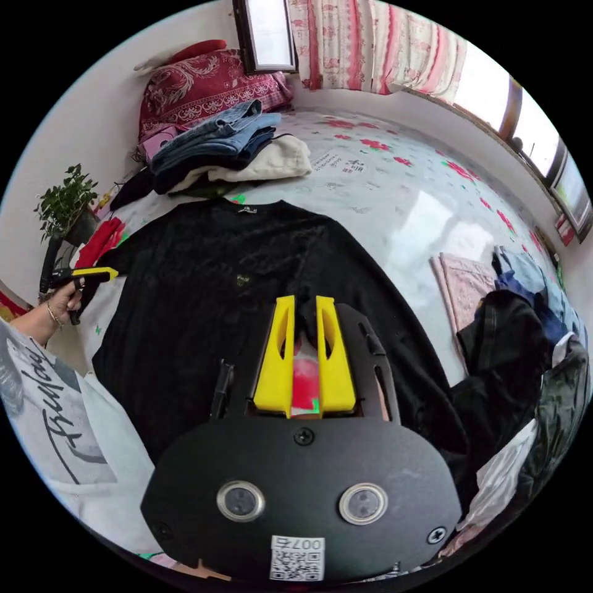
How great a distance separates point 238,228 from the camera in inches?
14.03

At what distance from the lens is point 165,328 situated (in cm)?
27.1

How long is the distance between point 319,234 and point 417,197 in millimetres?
377

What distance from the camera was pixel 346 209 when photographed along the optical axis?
1.218 ft

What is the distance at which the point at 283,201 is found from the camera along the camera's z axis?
374 millimetres

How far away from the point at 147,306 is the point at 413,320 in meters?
0.516

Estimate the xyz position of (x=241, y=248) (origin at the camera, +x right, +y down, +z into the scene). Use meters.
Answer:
(-0.114, -0.109, 0.332)

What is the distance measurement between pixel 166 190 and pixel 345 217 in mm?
596

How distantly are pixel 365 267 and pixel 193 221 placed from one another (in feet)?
1.422

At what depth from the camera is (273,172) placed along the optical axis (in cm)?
40.1

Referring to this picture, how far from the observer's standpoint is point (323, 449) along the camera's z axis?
4.1cm

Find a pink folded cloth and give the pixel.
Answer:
(463, 290)

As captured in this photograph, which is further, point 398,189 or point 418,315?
point 398,189

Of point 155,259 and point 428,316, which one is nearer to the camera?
point 428,316

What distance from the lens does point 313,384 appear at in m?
0.232

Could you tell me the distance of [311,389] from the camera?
0.230m

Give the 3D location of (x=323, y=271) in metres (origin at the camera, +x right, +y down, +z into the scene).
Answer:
(0.046, -0.054, 0.299)

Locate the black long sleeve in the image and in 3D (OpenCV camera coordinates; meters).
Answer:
(210,278), at (-0.166, -0.047, 0.308)

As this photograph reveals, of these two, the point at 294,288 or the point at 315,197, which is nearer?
the point at 294,288
